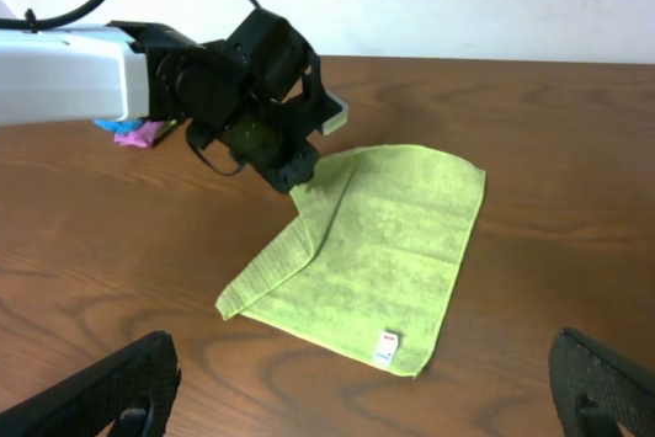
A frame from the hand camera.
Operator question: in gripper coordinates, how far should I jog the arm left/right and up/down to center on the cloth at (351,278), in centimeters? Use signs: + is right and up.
(-0.9, -20.6)
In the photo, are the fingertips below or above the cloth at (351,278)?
below
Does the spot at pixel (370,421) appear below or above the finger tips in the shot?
below
